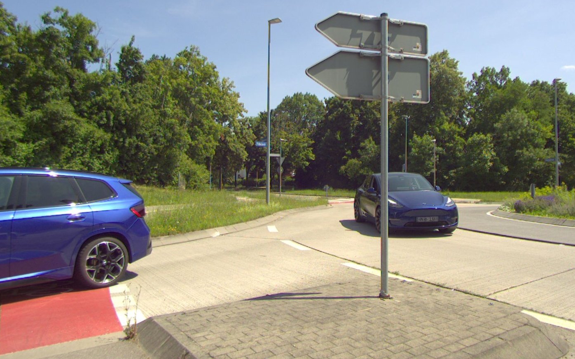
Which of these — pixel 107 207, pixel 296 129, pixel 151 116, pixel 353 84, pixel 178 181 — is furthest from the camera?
pixel 296 129

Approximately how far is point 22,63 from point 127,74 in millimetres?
6123

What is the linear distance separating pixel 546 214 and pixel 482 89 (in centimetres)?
4757

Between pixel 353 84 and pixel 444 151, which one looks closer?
pixel 353 84

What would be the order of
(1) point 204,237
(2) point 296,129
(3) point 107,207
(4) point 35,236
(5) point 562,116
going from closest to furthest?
(4) point 35,236 < (3) point 107,207 < (1) point 204,237 < (5) point 562,116 < (2) point 296,129

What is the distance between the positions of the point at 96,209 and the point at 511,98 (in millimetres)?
55225

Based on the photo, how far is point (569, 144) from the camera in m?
53.0

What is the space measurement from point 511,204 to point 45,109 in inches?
790

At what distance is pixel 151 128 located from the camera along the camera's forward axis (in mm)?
25749

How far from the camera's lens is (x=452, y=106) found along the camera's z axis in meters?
53.5

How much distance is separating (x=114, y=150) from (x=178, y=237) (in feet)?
51.1

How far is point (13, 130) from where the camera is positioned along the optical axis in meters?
18.0

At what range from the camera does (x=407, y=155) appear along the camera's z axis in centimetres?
5411

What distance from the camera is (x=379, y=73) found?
444 cm

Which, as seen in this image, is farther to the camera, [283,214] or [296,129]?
[296,129]

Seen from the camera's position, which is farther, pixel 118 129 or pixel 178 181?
pixel 178 181

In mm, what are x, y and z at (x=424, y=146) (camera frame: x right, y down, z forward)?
(16372, -3828, 49177)

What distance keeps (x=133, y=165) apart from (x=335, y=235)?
18.8m

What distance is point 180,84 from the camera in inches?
1462

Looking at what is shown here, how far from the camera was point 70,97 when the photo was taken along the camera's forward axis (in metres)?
22.8

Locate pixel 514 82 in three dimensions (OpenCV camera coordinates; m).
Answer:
(27.98, -11.56, 50.80)

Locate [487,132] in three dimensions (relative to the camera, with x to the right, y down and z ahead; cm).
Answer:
(2427, -549, 5003)

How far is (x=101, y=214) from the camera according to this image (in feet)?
18.2
